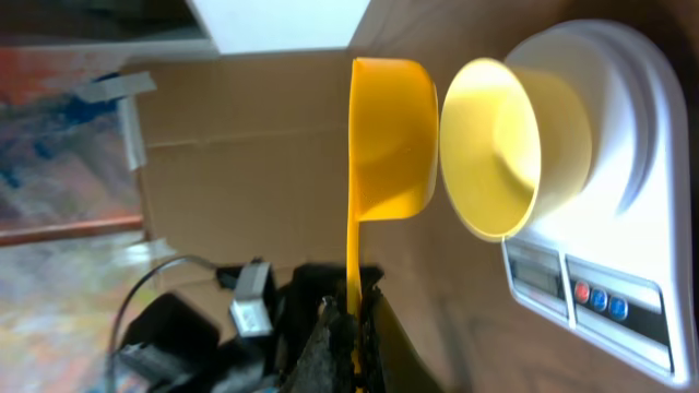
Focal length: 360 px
In terms of distance from the camera, by what margin does the spot at (186, 91) exceed the spot at (375, 24)? Roughly is fine.
Approximately 22 cm.

The spot at (534, 334) or the spot at (319, 147), farther from camera?
My answer is the spot at (319, 147).

Which is nearer to us in this shot, the spot at (615, 133) or the spot at (471, 308)?
Pretty sure it's the spot at (615, 133).

Can you tell how far the spot at (660, 324) is from the camera? Roughly is fine.
Looks like 20 cm.

